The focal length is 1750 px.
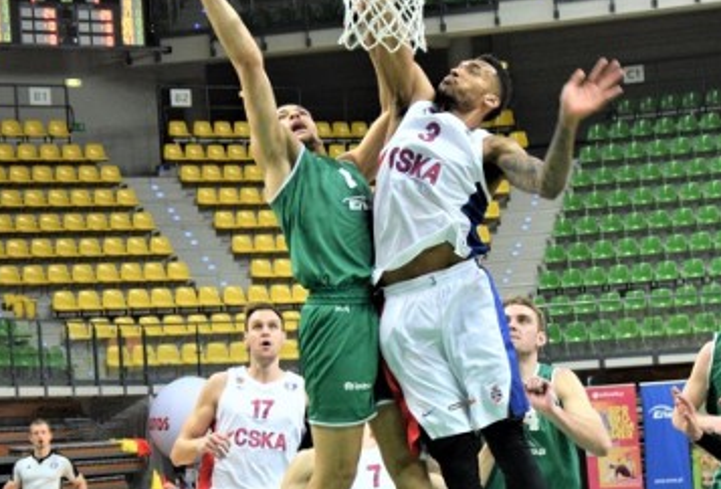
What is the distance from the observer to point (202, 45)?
32.8 meters

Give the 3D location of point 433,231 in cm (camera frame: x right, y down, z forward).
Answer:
(25, -4, 595)

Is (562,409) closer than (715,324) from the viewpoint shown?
Yes

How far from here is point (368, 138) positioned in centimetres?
672

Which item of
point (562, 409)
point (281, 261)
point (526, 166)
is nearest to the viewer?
point (526, 166)

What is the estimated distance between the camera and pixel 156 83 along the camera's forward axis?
34.8 meters

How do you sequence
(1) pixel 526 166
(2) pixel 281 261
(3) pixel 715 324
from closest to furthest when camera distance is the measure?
(1) pixel 526 166 < (3) pixel 715 324 < (2) pixel 281 261

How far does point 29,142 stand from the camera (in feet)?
104

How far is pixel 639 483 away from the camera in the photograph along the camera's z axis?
25497 millimetres

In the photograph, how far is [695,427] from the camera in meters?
7.22

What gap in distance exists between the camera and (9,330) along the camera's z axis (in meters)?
25.0

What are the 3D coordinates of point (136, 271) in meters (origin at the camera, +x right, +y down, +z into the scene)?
(-3.69, 0.45, 29.20)

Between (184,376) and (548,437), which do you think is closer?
(548,437)

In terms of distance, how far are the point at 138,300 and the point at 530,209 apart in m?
7.68

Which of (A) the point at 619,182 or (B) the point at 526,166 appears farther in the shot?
(A) the point at 619,182

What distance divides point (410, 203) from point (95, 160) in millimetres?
26374

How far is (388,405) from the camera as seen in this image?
6.20 meters

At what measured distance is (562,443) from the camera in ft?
25.3

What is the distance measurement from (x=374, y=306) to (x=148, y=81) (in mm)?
29120

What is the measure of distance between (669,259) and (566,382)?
2120 cm

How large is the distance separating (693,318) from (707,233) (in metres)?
2.91

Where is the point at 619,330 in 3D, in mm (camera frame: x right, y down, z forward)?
(3944, 1309, 26554)

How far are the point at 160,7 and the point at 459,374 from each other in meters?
26.4
